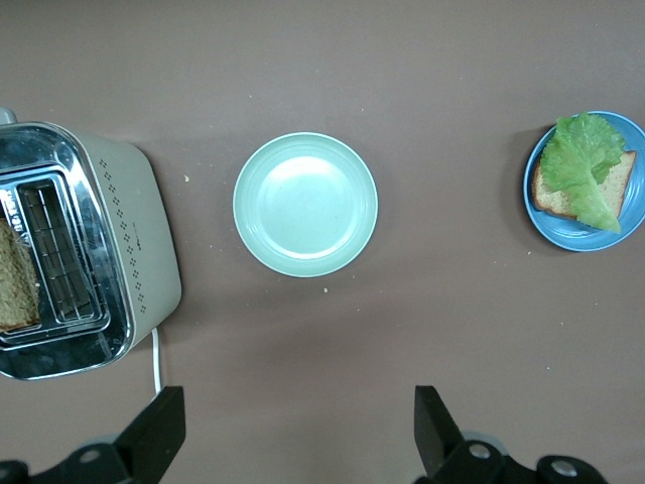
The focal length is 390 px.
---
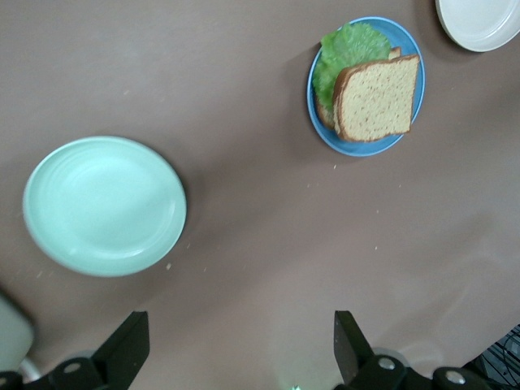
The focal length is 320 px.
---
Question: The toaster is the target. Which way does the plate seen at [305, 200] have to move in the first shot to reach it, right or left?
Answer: left

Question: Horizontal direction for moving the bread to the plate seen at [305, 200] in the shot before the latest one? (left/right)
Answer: right

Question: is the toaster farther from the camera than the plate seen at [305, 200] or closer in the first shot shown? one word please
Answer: closer

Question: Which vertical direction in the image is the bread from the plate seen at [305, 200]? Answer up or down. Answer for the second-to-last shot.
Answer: down

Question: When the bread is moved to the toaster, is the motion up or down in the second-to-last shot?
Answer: up

